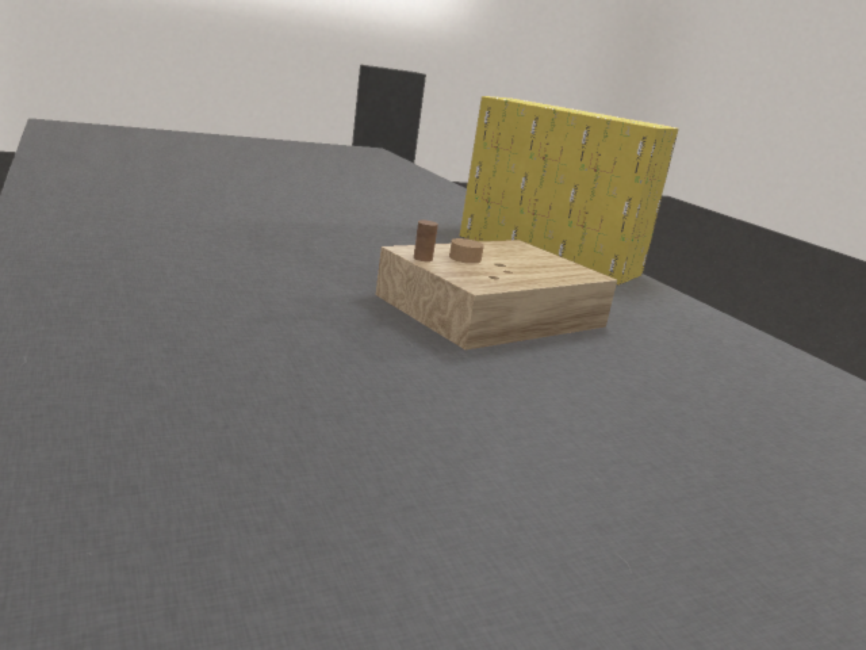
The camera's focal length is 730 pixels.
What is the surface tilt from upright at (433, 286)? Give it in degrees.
0
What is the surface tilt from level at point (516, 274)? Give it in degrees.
1
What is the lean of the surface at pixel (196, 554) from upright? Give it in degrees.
90
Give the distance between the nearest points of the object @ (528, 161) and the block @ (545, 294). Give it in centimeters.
11
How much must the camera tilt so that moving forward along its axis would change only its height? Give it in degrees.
70
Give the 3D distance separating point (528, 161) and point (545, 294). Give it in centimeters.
30
